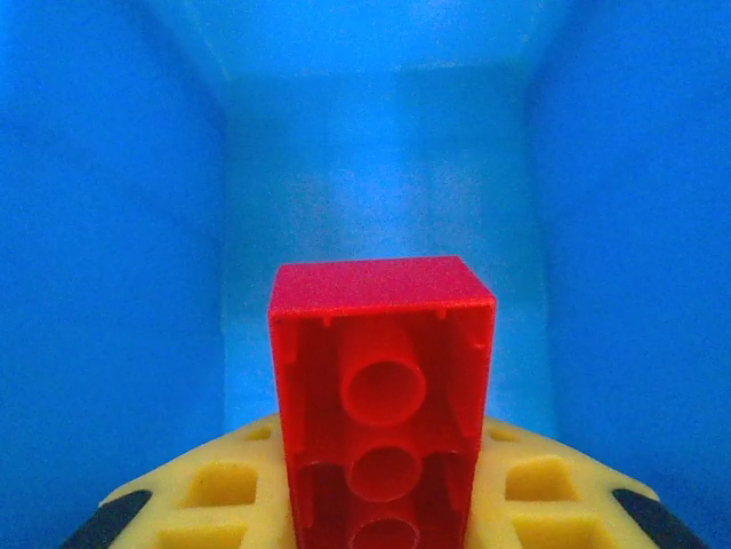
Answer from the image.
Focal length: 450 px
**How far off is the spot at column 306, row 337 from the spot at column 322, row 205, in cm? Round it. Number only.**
13

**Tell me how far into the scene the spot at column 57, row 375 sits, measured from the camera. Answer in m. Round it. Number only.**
0.09

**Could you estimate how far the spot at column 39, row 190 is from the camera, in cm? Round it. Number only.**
9

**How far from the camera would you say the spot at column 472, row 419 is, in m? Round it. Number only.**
0.06

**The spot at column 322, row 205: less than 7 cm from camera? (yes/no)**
No

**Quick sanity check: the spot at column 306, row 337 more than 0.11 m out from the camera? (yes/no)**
No

